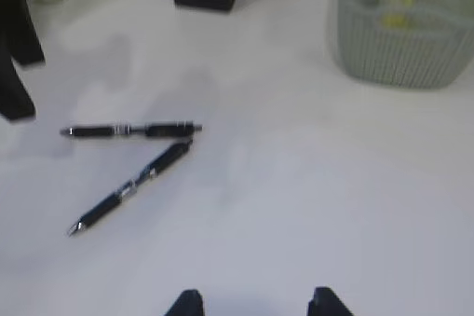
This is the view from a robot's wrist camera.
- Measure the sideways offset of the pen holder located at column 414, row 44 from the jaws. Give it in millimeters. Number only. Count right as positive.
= +160
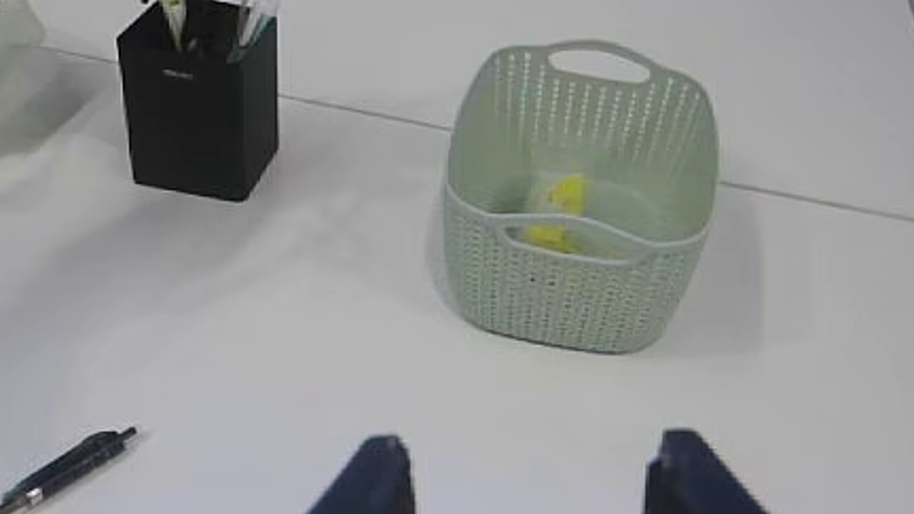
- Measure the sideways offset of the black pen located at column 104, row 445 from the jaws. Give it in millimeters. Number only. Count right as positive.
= -194
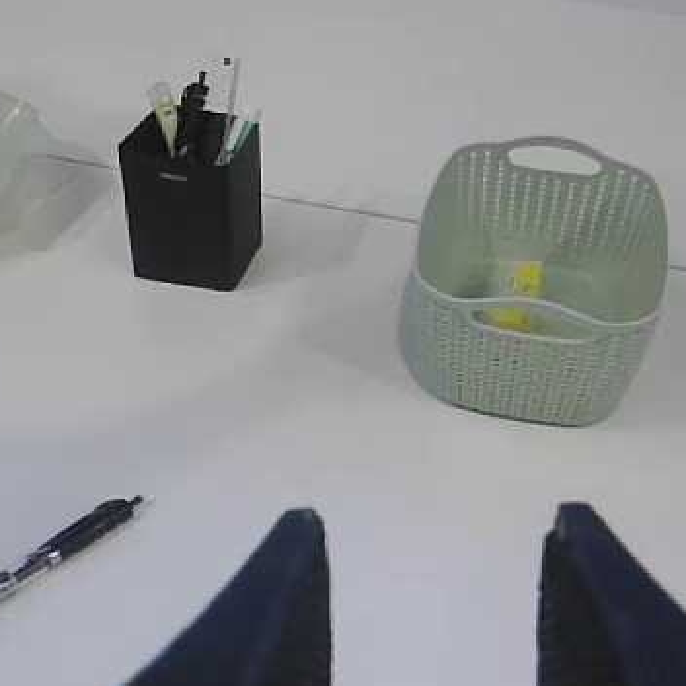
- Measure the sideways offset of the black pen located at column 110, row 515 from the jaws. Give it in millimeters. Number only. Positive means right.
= -163
